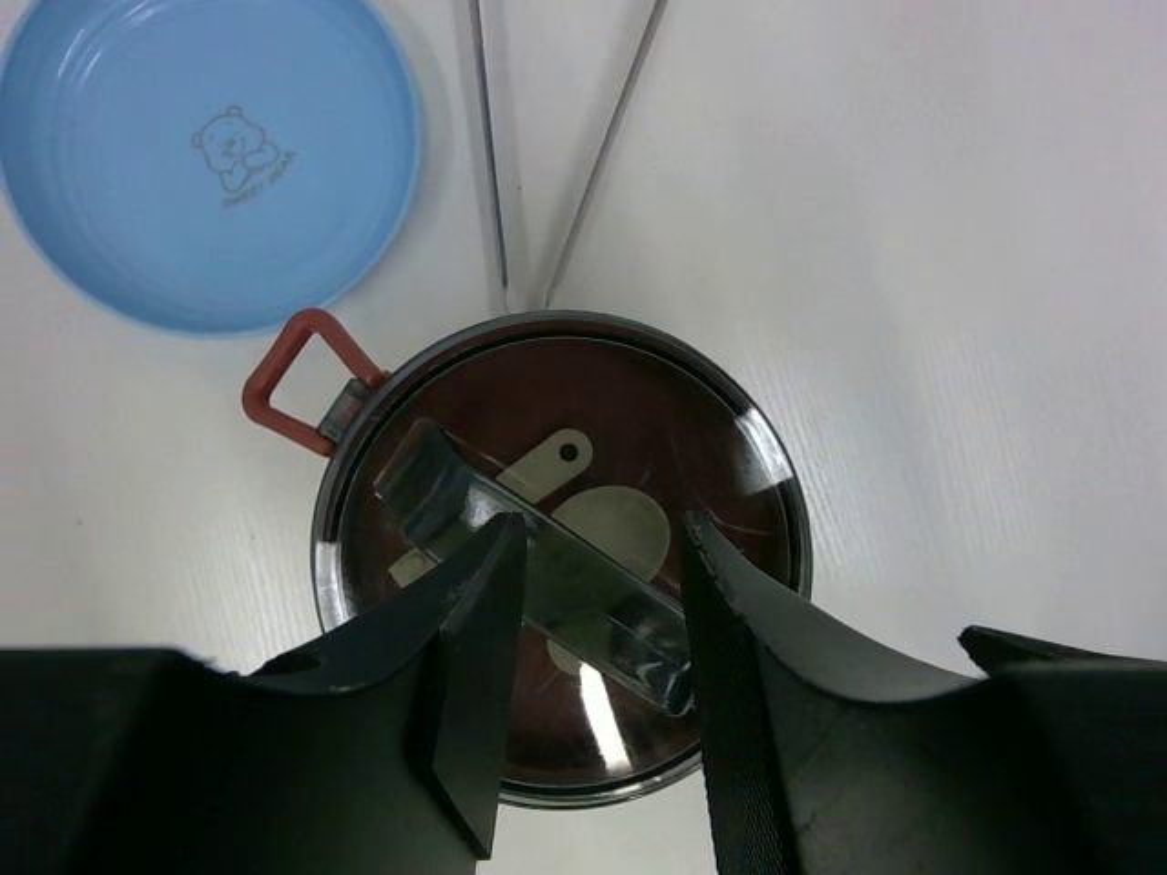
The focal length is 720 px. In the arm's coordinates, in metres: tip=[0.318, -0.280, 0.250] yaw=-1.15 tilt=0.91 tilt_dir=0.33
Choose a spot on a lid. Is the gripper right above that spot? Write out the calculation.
Lid: at (622, 438)
Going straight down, the gripper lands at: (577, 511)
Error right in the image ≈ 0.013 m
Error up in the image ≈ 0.022 m
Image right, in the arm's axes = (cos(yaw), sin(yaw)) = (cos(-1.15), sin(-1.15)) = (0.408, -0.913)
Image up, in the arm's axes = (-sin(yaw), cos(yaw)) = (0.913, 0.408)
Move = error right × image right + error up × image up = 0.013 × (0.408, -0.913) + 0.022 × (0.913, 0.408) = (0.025, -0.003) m
Target = tip + move = (0.318, -0.280) + (0.025, -0.003) = (0.343, -0.283) m
Distance to move = √(0.025² + (-0.003)²) = 0.025 m
Lined up (within 0.02 m)? 0.025 ≥ 0.02, so no
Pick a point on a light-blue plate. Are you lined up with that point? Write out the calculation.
Light-blue plate: at (212, 155)
Going straight down, the gripper lands at: (577, 511)
Error right in the image ≈ -0.175 m
Error up in the image ≈ 0.172 m
Image right, in the arm's axes = (cos(yaw), sin(yaw)) = (cos(-1.15), sin(-1.15)) = (0.408, -0.913)
Image up, in the arm's axes = (-sin(yaw), cos(yaw)) = (0.913, 0.408)
Move = error right × image right + error up × image up = -0.175 × (0.408, -0.913) + 0.172 × (0.913, 0.408) = (0.086, 0.230) m
Target = tip + move = (0.318, -0.280) + (0.086, 0.230) = (0.404, -0.050) m
Distance to move = √(0.086² + 0.230²) = 0.246 m
Lined up (within 0.02 m)? 0.246 ≥ 0.02, so no
